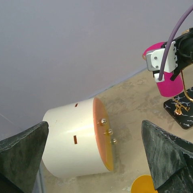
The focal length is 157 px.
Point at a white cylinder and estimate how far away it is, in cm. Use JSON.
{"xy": [73, 140], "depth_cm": 41.3}
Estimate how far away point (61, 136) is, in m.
0.424
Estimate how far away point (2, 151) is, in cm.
8.0
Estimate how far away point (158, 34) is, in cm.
75.3
